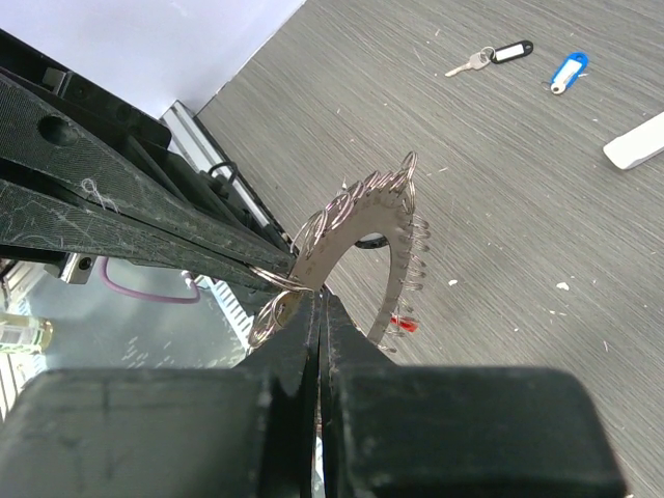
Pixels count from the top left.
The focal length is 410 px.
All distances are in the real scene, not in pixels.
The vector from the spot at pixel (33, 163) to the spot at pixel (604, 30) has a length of 56.6 cm.
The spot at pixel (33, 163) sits 11.1 cm from the camera.
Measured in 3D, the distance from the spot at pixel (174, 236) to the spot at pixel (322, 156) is 46.0 cm.
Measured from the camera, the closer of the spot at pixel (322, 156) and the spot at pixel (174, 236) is the spot at pixel (174, 236).
